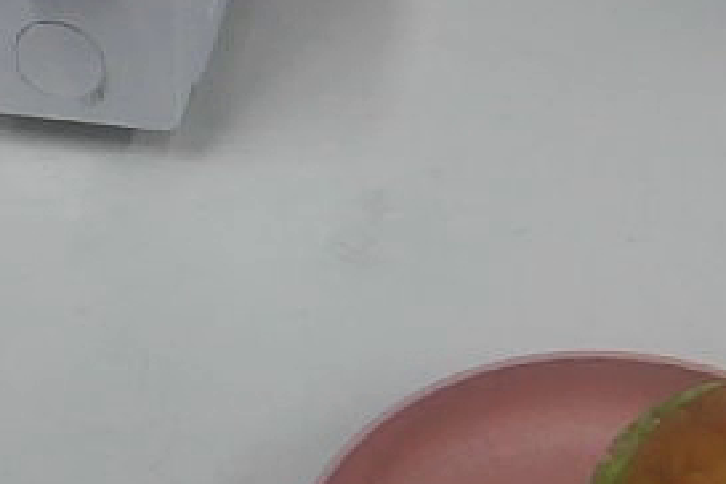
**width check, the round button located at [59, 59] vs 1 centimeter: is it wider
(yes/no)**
yes

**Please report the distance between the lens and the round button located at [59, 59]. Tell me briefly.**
Close to 49.9 centimeters.

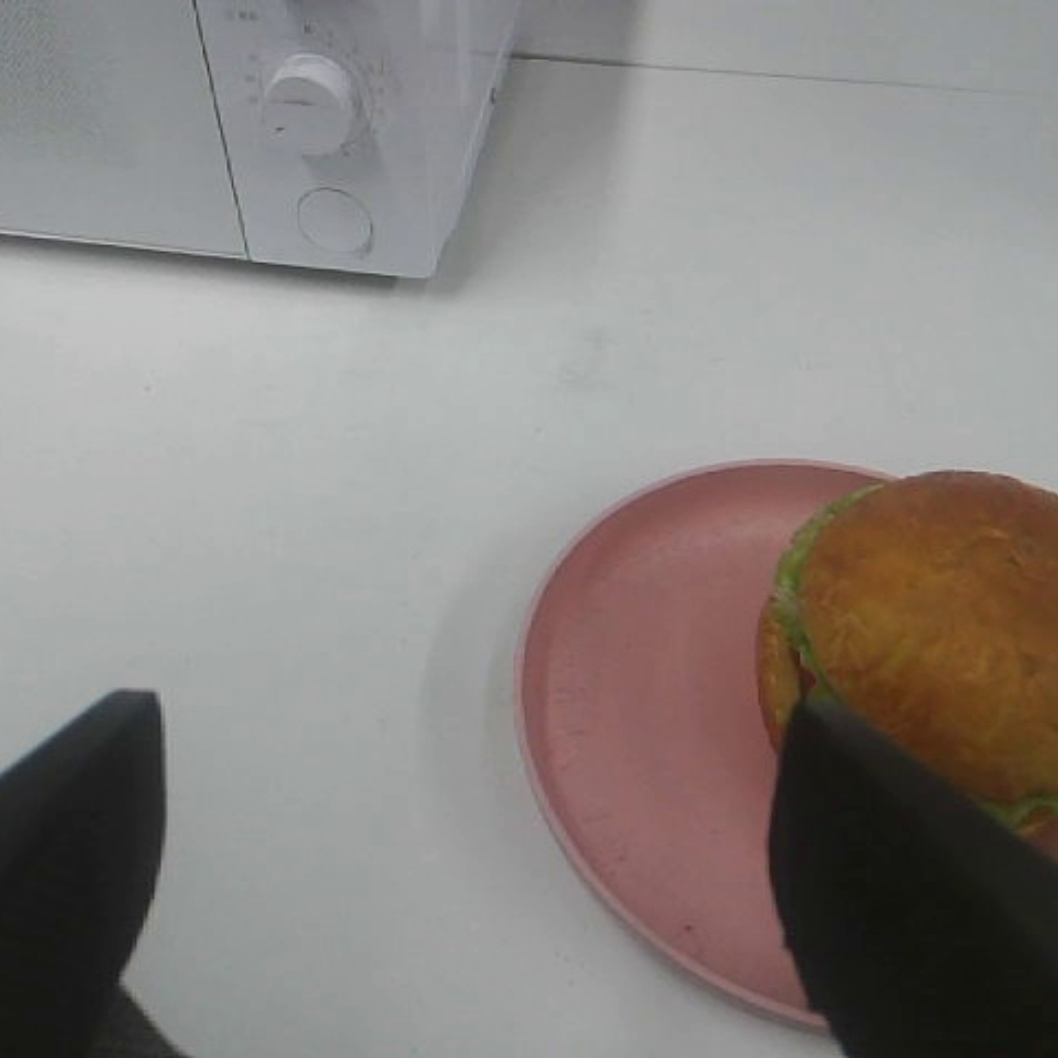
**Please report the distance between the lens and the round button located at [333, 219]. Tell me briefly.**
Close to 49.9 centimeters.

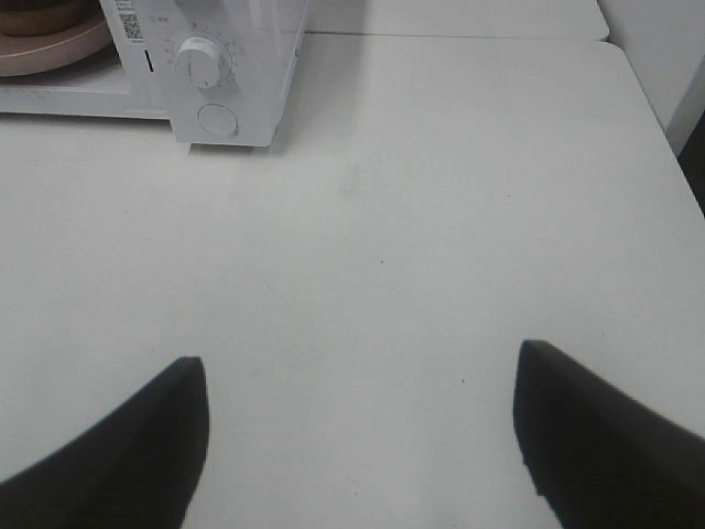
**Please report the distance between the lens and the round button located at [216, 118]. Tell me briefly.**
Close to 49.5 centimeters.

